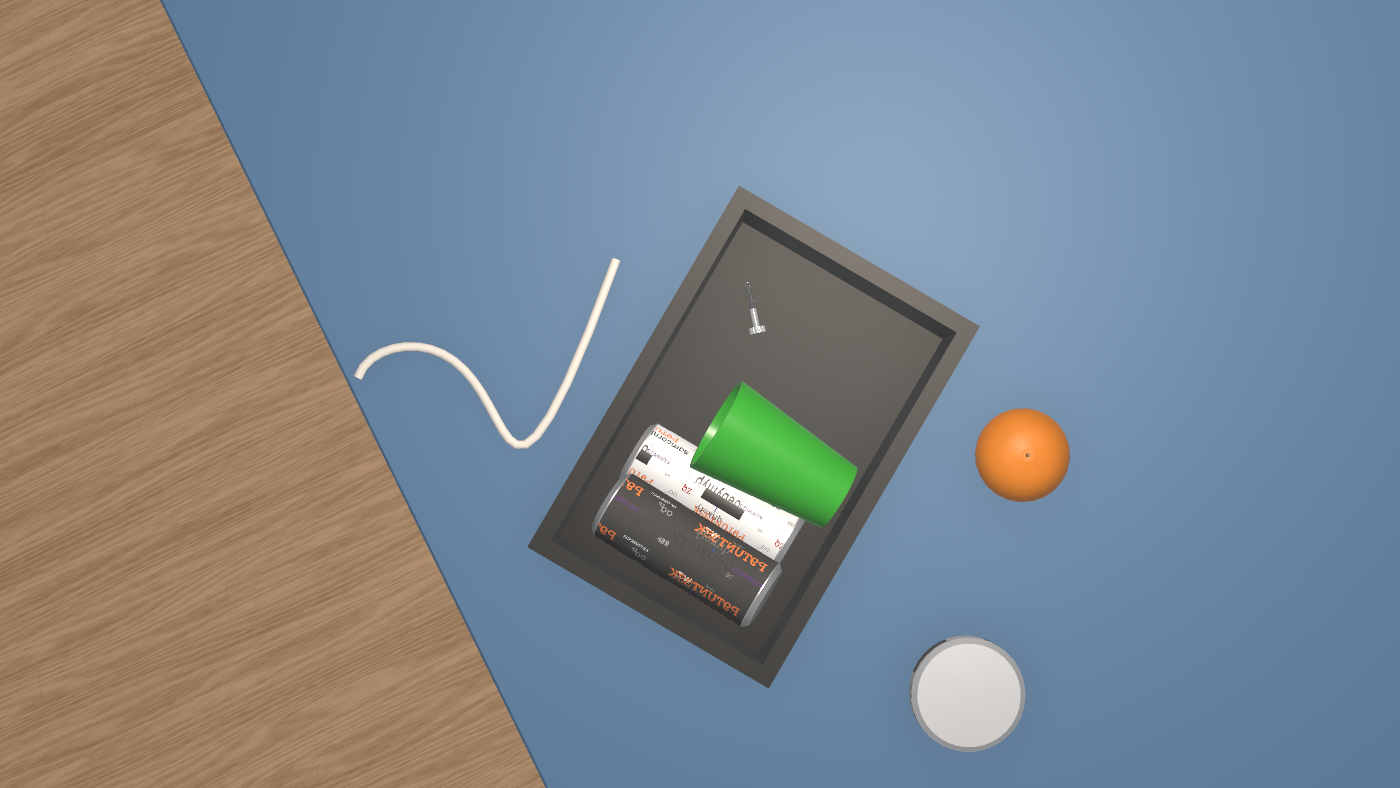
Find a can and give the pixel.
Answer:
(686, 549)

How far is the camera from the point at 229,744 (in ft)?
9.511

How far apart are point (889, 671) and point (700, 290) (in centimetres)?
32.4

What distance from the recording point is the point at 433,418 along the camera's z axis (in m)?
2.124

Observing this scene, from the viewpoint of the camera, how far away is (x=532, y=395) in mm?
2124

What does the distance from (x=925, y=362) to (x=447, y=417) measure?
36.5cm

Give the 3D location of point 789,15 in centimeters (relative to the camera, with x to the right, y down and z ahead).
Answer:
(6.8, -28.8, 213.0)

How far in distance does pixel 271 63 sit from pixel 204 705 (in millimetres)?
979

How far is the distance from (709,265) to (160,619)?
1108 millimetres

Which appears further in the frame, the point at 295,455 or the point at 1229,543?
the point at 295,455

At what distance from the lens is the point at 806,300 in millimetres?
2123

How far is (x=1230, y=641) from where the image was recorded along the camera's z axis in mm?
2120

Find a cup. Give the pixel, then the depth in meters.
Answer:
(773, 458), 1.994 meters

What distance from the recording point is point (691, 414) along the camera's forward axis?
6.959 feet

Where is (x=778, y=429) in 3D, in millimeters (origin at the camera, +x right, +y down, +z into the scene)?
(56, 25, 2000)

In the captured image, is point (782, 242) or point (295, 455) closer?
point (782, 242)

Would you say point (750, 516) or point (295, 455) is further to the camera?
point (295, 455)

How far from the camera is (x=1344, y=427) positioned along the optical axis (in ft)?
6.967

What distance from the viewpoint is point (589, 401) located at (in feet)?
6.969
